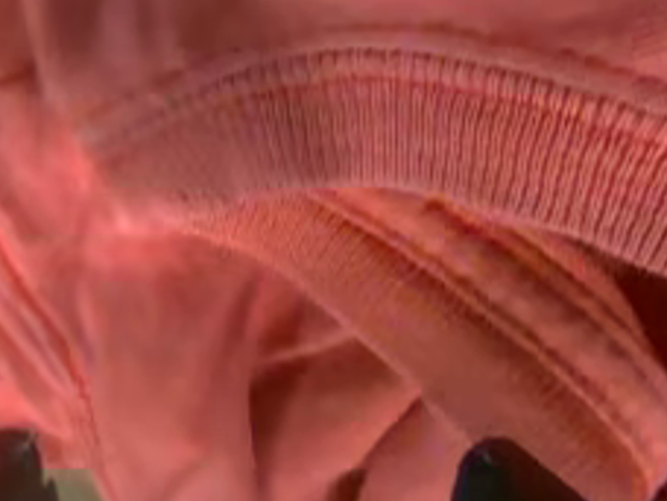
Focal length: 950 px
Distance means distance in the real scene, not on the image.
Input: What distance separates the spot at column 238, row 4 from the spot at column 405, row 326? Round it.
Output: That's roughly 5 centimeters.
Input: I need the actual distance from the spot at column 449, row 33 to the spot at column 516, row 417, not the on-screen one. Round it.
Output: approx 5 centimeters
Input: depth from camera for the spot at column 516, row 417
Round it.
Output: I'd say 12 centimeters.
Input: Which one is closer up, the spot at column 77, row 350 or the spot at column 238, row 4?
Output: The spot at column 238, row 4 is closer to the camera.
